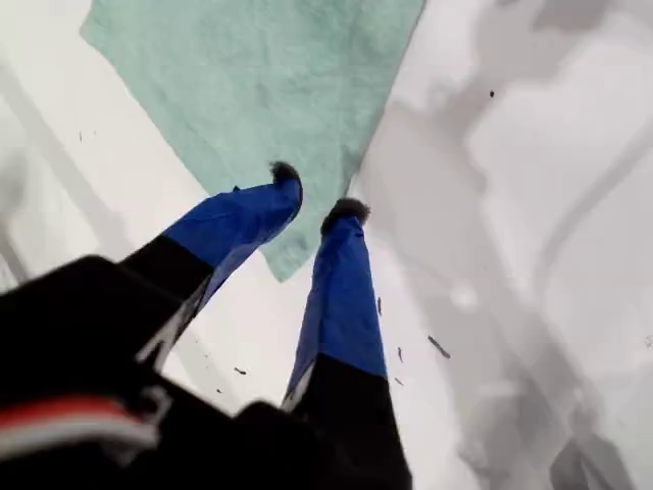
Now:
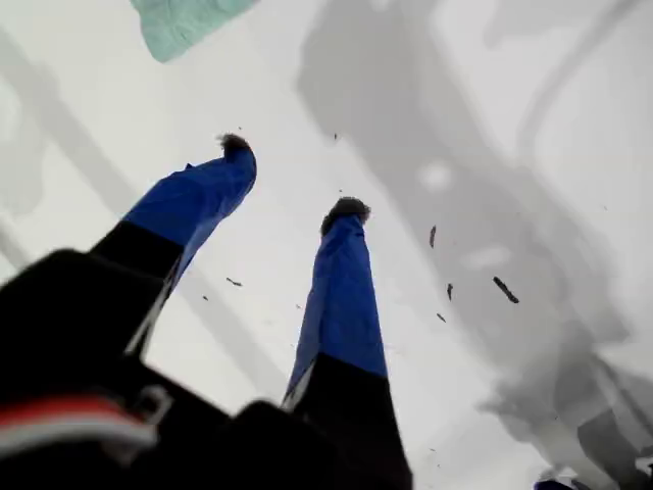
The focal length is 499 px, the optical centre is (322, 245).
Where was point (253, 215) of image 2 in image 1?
[256, 309]
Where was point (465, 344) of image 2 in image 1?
[420, 403]
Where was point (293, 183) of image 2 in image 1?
[284, 278]
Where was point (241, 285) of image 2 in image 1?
[245, 373]
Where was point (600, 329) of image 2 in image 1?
[513, 373]
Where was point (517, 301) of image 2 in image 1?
[449, 356]
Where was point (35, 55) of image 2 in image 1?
[115, 206]
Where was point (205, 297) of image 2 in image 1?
[219, 390]
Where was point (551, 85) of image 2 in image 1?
[438, 191]
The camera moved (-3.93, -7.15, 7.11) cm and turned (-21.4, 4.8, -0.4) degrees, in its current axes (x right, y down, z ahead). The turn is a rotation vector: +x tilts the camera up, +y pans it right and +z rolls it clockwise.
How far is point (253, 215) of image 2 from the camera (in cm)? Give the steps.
In image 1: (256, 309)
Lens distortion: small
Corrected for the turn = (256, 309) rotated by (21.4, -4.8, 0.4) degrees = (211, 119)
Shift in y = 119 - 215 = -96 px
Pixels from centre = 119 - 245 = -126 px
Depth = (focal length * move down - pixels from centre * move ahead) / shift = (499 * (-7.15) - (-126) * 7.11) / (-96) = (-3567.85 - (-895.86)) / (-96) = -2671.99 / (-96) = 27.8 cm
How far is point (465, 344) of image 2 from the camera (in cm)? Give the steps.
In image 1: (420, 403)
Lens distortion: small
Corrected for the turn = (420, 403) rotated by (21.4, -4.8, 0.4) degrees = (373, 211)
Shift in y = 211 - 344 = -133 px
Pixels from centre = 211 - 245 = -34 px
Depth = (focal length * move down - pixels from centre * move ahead) / shift = (499 * (-7.15) - (-34) * 7.11) / (-133) = (-3567.85 - (-241.74)) / (-133) = -3326.11 / (-133) = 25.0 cm
